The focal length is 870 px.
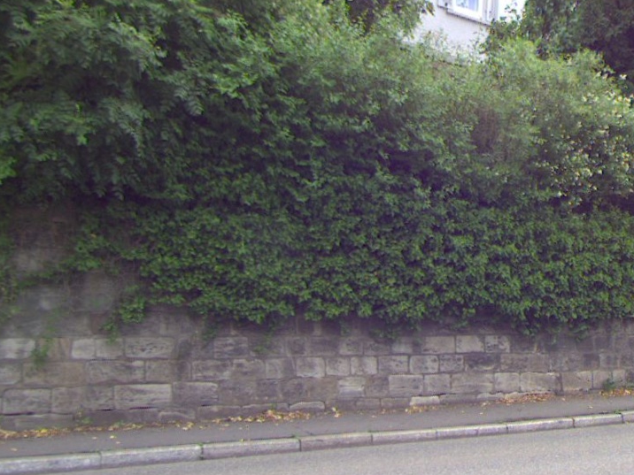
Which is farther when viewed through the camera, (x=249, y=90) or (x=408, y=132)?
(x=408, y=132)

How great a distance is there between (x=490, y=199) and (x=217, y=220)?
426 cm

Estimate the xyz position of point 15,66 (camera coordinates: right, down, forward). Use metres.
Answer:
(-3.06, -1.67, 9.66)

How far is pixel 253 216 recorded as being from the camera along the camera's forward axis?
11178 mm

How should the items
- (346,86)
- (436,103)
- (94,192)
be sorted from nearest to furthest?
1. (94,192)
2. (346,86)
3. (436,103)

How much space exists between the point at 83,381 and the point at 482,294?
545 cm

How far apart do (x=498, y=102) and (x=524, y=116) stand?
1.58 feet

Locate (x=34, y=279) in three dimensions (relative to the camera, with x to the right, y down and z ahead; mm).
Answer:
(-3176, 486, 10530)

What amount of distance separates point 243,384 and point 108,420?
1.68 m

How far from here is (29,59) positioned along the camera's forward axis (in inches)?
384

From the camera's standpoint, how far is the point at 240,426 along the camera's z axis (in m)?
10.4

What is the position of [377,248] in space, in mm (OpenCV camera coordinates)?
(838, 138, 11902)

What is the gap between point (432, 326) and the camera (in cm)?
1255

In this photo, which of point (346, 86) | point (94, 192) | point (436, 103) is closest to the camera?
point (94, 192)

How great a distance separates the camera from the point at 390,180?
1178 centimetres

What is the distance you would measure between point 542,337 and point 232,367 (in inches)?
199

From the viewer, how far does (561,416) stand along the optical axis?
37.6ft

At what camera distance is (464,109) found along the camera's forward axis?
12130 mm

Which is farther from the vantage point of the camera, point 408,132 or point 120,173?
point 408,132

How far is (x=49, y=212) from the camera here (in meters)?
10.7

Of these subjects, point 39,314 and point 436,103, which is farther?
point 436,103

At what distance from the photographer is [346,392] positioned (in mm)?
11855

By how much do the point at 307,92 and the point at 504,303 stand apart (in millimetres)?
4176
